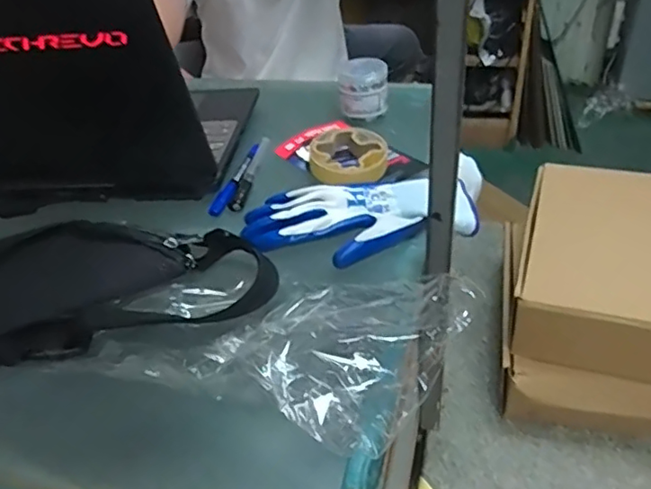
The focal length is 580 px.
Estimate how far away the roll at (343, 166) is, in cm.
60.4
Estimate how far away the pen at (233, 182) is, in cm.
61.5
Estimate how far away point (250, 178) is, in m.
0.622
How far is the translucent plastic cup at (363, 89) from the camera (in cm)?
71.2
